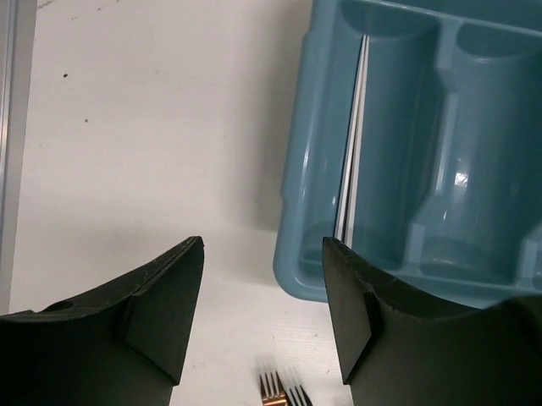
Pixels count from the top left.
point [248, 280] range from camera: 362 mm
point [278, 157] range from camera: 359 mm
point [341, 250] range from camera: 120 mm
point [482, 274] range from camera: 351 mm
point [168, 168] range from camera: 351 mm
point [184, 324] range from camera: 118 mm
